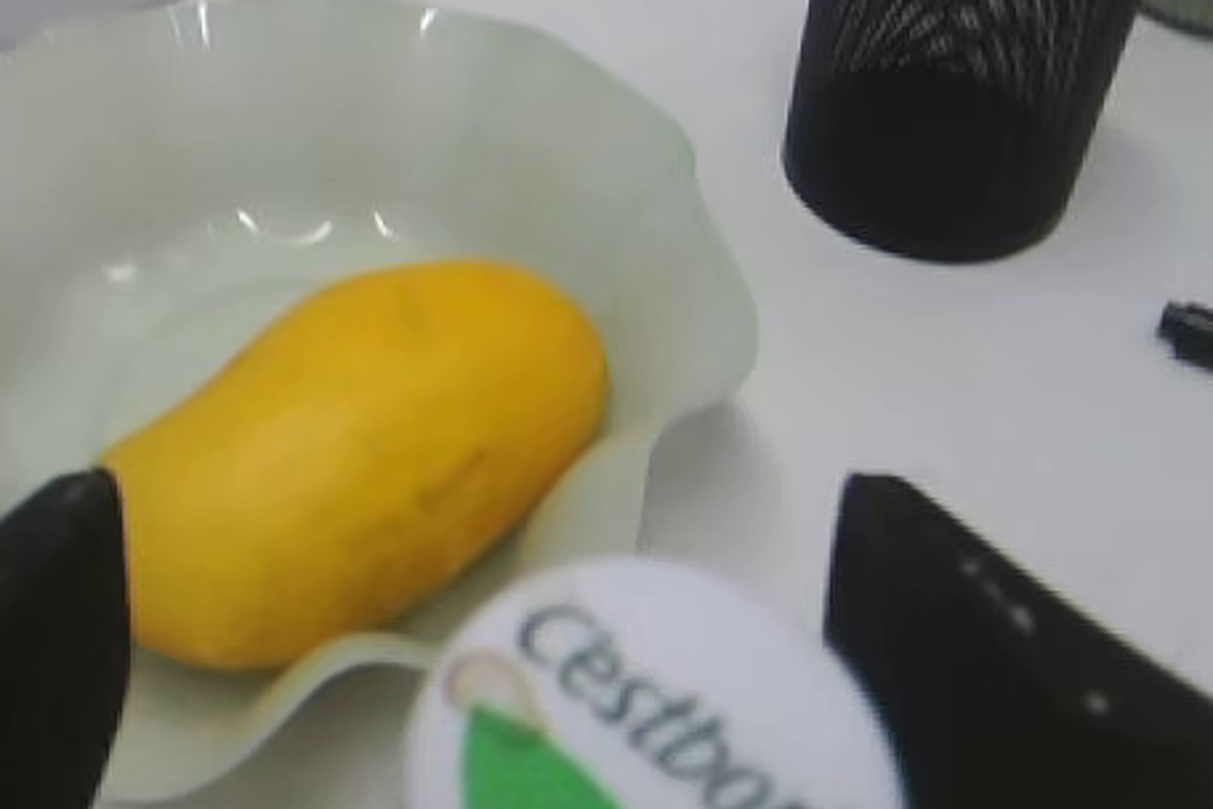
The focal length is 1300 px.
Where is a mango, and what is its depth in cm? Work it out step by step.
Location: (408, 408)
Edges: (255, 340), (443, 584)
Span in pixels = sqrt((443 - 255)^2 + (584 - 340)^2) = 308 px
True span ≈ 6.3 cm
Depth = focal length * true span / span in pixels = 1300 * 6.3 / 308 = 26.6 cm
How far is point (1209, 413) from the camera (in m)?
0.309
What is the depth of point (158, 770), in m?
0.217
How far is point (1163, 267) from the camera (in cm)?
34.4
